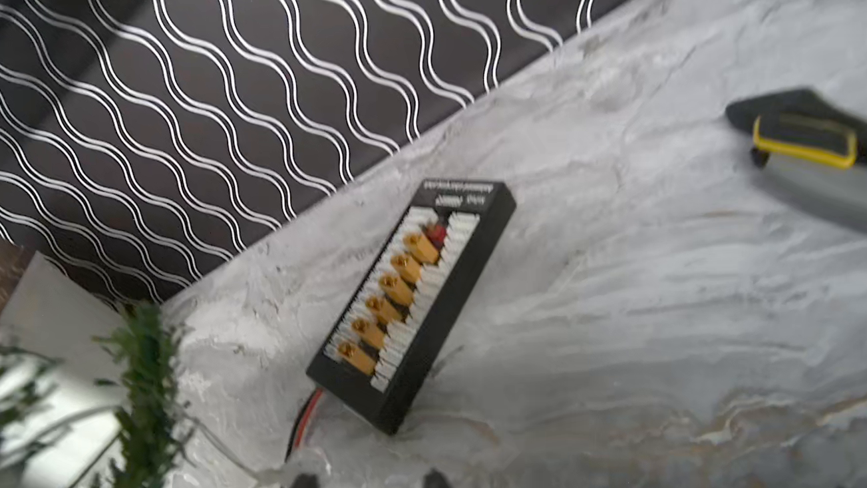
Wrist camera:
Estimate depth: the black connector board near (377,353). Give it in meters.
I'd say 0.244 m.
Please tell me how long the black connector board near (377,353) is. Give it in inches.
Approximately 5.6 in.
